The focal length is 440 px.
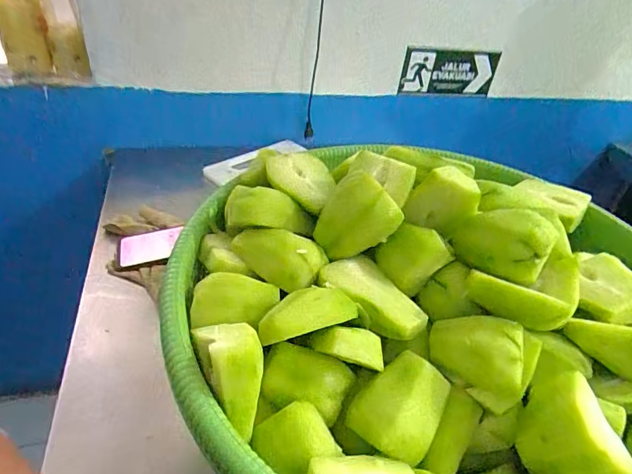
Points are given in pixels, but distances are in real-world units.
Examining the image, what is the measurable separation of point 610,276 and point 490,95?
0.903m

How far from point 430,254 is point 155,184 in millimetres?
884

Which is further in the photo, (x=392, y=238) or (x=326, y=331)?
(x=392, y=238)

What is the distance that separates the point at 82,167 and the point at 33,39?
273 mm

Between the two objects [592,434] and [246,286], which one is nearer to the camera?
[592,434]

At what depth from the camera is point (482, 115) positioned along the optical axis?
1.231 meters

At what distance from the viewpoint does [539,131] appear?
1.329m

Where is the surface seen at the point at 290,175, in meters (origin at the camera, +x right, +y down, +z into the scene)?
(-0.026, -0.063, 0.457)

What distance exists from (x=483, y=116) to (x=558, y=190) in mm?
777

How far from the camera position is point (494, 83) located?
1143mm

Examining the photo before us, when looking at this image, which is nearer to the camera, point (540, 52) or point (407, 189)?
point (407, 189)

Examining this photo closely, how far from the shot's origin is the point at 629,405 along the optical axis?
341 millimetres

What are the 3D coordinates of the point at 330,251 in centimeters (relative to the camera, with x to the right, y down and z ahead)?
(1.3, 1.3, 39.6)

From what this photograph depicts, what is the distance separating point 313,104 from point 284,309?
2.552ft

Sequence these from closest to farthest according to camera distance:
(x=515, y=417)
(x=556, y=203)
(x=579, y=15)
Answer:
(x=515, y=417) → (x=556, y=203) → (x=579, y=15)

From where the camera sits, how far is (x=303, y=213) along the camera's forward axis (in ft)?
1.359

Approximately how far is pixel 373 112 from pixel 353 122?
0.192 feet

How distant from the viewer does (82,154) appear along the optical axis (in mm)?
956

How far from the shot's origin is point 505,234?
371mm

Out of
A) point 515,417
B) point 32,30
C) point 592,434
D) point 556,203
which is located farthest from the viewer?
point 32,30

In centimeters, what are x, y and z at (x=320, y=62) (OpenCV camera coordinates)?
(1.3, -49.9, 127.1)

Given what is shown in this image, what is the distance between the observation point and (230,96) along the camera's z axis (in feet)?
3.221

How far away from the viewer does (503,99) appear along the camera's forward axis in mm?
1207
